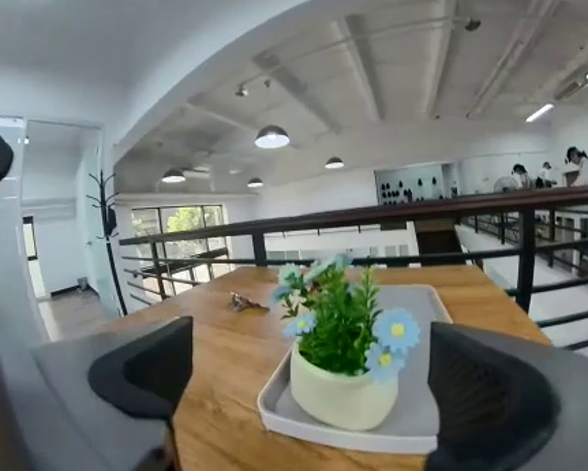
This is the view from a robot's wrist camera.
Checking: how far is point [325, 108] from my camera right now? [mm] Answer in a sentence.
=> Along the camera's viewing axis, point [325, 108] is 5182 mm out.
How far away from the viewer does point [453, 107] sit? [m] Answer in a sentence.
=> The camera sees point [453, 107] at a depth of 4.606 m.
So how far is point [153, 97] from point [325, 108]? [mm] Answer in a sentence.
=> Measured in 3D, the distance from point [153, 97] to point [325, 108] is 4792 mm.
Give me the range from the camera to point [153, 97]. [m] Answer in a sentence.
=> The depth of point [153, 97] is 1.598 m.
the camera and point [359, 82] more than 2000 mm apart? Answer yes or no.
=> Yes.
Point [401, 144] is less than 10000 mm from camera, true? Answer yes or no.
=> Yes.
